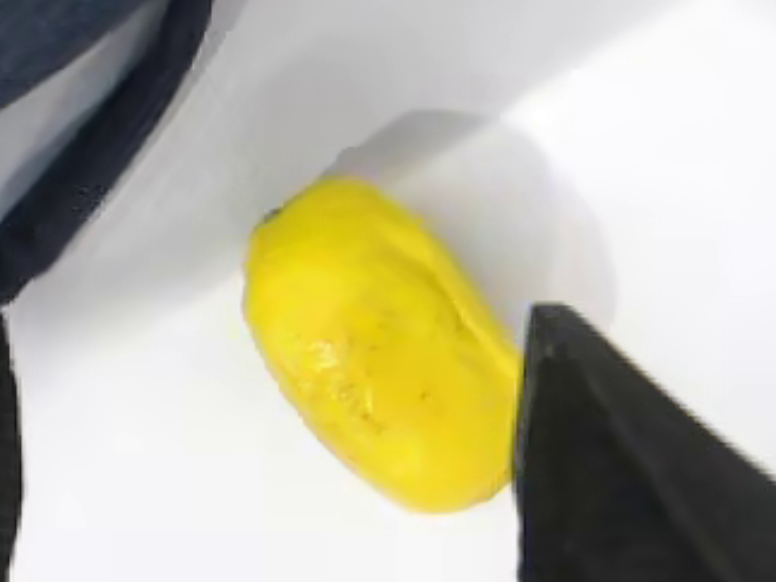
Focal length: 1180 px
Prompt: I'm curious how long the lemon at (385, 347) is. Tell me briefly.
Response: The longest visible dimension of the lemon at (385, 347) is 0.070 m.

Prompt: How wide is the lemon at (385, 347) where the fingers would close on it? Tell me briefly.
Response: From the image, the width of the lemon at (385, 347) is estimated at 0.043 m.

